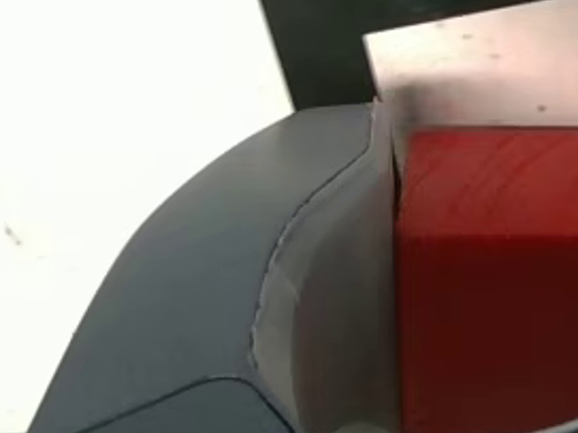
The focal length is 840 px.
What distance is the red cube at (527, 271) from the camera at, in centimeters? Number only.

11.8

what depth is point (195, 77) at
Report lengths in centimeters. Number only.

17.1

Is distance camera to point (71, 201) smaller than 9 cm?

No.

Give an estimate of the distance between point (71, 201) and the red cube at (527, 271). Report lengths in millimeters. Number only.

114

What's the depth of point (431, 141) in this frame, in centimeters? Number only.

15.4

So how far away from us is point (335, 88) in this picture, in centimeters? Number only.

16.3

